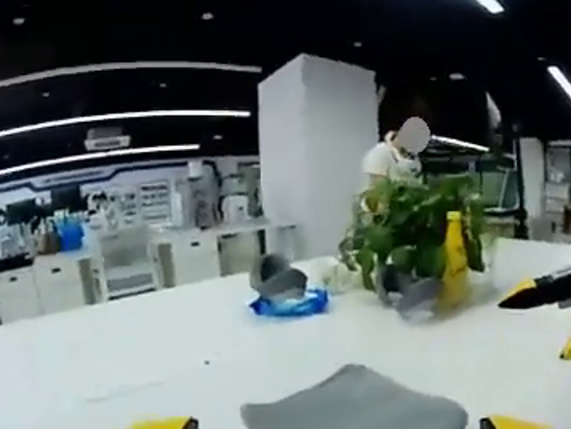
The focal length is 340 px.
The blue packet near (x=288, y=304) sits 72.1 centimetres from the camera.
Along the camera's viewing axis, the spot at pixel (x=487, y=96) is 163.9 centimetres out.
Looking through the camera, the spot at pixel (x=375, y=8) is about 271.1 centimetres away.
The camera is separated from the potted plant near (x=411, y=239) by 70.8 centimetres.
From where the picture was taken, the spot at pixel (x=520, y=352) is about 40.5 centimetres away.
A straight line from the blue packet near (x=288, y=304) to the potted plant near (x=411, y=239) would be 30.9 centimetres long.
